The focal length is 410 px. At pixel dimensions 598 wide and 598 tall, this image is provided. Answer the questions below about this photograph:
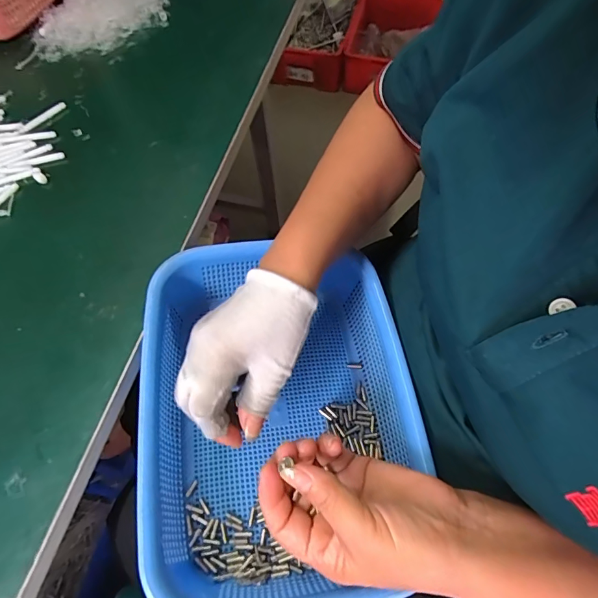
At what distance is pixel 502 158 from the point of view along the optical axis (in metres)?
0.209

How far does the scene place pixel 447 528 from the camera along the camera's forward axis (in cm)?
23.9

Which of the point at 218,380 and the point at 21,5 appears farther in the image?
the point at 21,5

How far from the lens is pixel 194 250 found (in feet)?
1.238

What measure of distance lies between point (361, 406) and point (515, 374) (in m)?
0.214

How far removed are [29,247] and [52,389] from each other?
0.152 m

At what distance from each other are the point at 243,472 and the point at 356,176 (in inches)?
10.30

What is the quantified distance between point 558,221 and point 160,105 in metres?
0.434

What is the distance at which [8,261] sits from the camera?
392 millimetres

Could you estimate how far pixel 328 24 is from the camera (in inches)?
58.41

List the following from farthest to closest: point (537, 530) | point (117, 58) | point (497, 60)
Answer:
point (117, 58)
point (537, 530)
point (497, 60)

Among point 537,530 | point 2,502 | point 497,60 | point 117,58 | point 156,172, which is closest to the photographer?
point 497,60

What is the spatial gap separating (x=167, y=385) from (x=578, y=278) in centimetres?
31.0

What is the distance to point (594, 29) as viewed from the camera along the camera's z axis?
17.4cm

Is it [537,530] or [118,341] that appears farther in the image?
[118,341]

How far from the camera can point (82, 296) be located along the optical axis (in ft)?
1.200

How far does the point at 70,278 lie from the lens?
1.239ft

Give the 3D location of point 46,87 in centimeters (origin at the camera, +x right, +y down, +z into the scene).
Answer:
(-29.8, -24.9, 49.1)

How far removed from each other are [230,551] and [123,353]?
7.04 inches

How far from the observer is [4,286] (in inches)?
14.84

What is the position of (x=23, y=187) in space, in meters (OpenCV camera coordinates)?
(-0.285, -0.114, 0.428)

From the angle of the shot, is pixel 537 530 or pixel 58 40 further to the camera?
pixel 58 40

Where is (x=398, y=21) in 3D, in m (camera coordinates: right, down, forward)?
(0.364, -1.016, 1.528)
